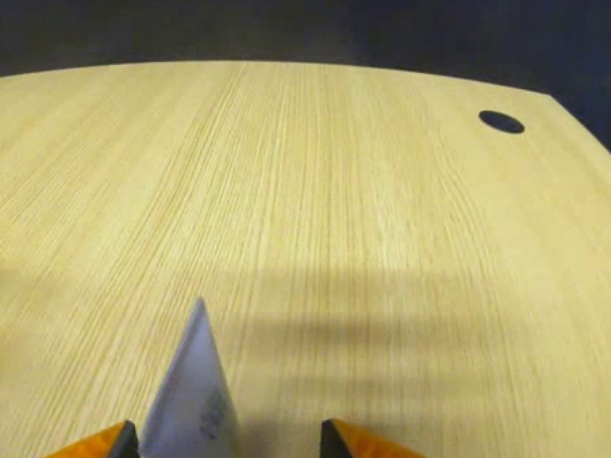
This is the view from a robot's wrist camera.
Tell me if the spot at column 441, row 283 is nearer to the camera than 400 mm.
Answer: yes
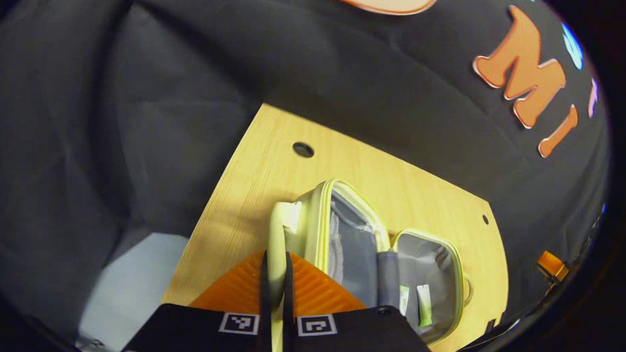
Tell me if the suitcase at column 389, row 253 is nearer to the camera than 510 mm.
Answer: yes
